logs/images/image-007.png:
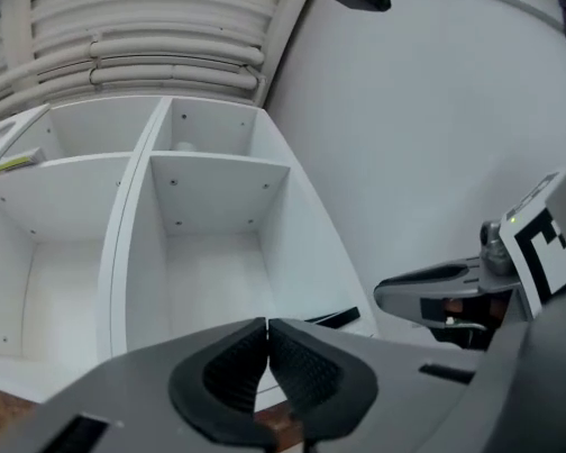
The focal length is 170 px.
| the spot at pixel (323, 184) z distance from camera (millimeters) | 781 |
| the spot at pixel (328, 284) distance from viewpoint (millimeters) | 257 |
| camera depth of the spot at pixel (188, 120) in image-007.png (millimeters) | 439 |
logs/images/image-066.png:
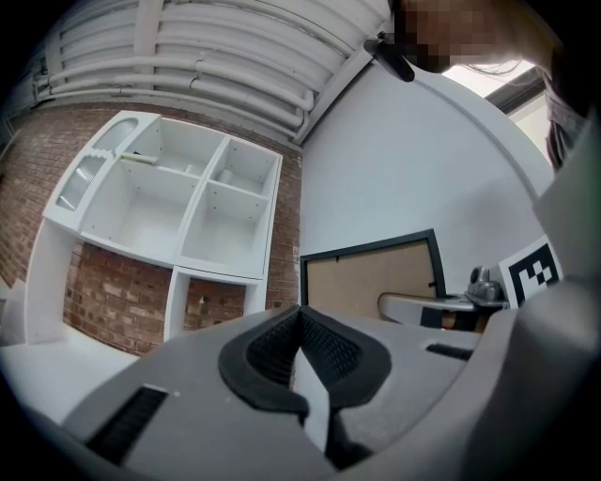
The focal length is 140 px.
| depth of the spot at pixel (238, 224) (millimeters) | 742 |
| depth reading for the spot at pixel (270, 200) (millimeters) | 600 |
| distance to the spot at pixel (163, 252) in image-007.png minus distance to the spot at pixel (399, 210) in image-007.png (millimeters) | -155 |
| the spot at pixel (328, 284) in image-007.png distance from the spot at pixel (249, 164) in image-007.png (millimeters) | 254 |
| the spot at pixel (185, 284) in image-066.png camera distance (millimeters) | 453 |
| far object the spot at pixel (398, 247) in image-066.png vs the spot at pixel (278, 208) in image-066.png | spot at pixel (278, 208) in image-066.png |
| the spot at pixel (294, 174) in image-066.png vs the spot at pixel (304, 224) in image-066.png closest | spot at pixel (304, 224) in image-066.png |
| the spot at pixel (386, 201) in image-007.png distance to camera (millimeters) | 518 |
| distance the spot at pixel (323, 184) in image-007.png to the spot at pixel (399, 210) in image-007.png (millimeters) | 373 |
